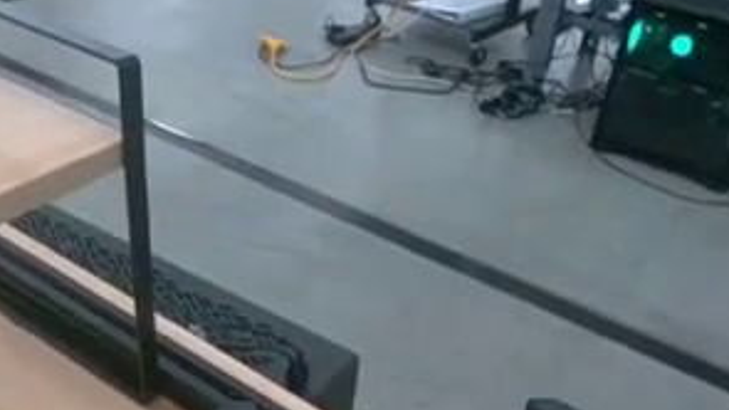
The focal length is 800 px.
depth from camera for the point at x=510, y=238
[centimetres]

219

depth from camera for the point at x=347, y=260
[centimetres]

202

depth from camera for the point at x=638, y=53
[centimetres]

255

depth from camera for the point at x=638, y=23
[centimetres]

253

